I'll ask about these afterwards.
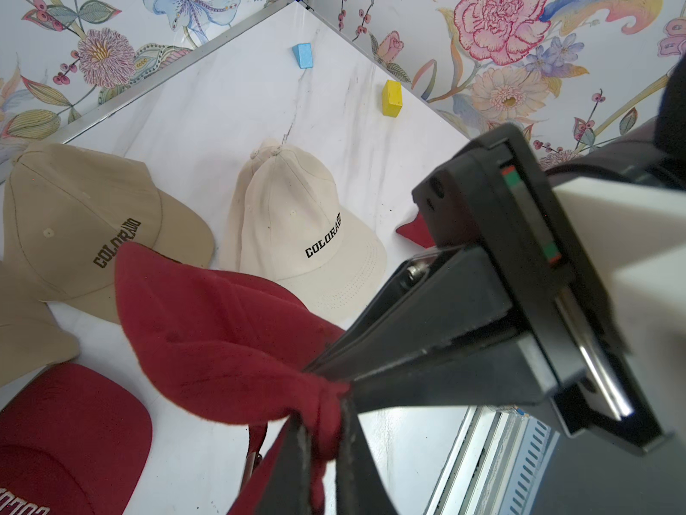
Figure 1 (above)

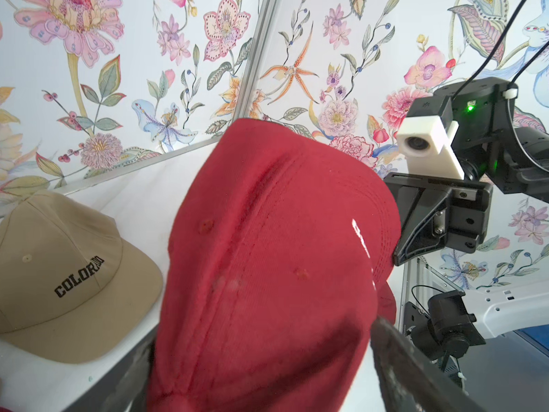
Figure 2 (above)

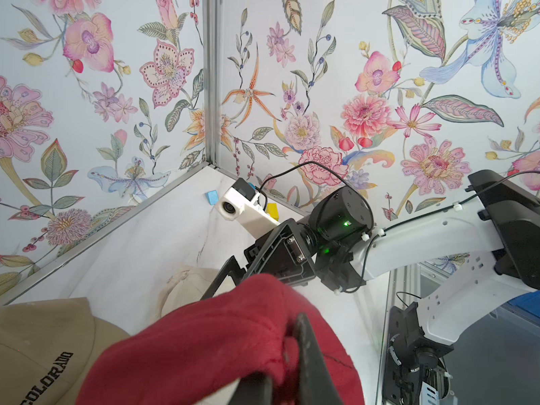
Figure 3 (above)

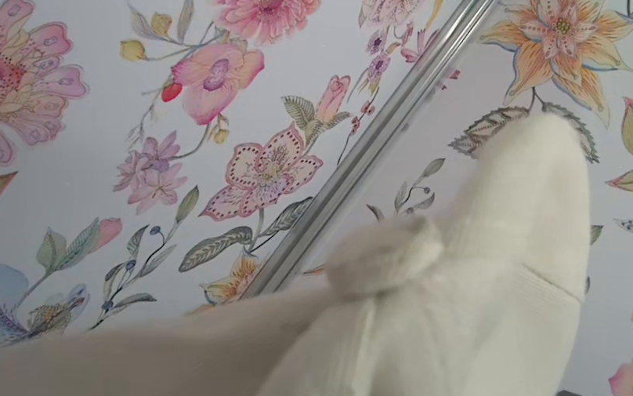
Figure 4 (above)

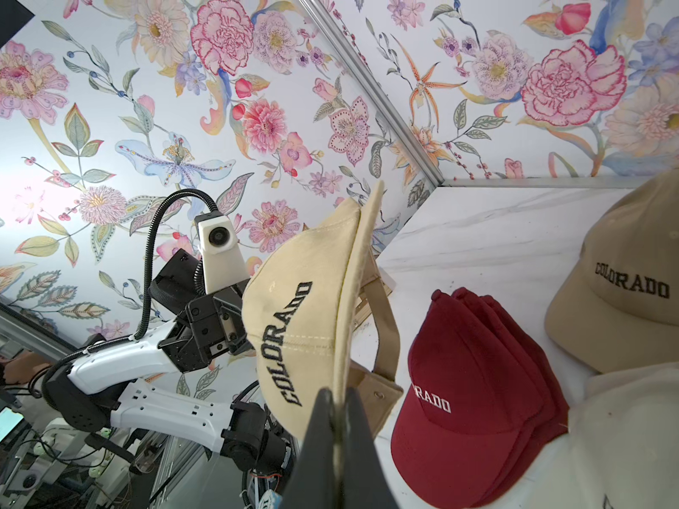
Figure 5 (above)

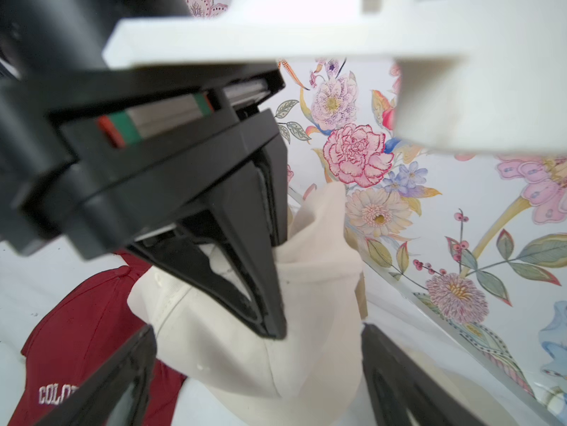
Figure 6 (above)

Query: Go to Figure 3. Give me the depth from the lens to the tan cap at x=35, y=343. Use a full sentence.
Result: The camera sees the tan cap at x=35, y=343 at a depth of 37.0 cm.
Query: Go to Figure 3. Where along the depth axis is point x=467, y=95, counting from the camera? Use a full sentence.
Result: The camera sees point x=467, y=95 at a depth of 45.7 cm.
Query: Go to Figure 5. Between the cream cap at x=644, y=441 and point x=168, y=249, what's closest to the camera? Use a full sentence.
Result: In the depth comparison of the cream cap at x=644, y=441 and point x=168, y=249, the closer one is the cream cap at x=644, y=441.
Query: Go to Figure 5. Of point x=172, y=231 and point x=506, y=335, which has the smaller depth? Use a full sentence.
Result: Comparing point x=172, y=231 and point x=506, y=335, the smaller distance from the camera belongs to point x=506, y=335.
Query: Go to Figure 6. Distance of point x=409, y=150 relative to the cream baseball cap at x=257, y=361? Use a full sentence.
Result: A straight line from the cream baseball cap at x=257, y=361 to point x=409, y=150 would be 45.3 cm long.
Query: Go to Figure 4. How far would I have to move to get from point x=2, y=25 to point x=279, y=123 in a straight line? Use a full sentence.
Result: The actual distance between point x=2, y=25 and point x=279, y=123 is close to 31.9 cm.
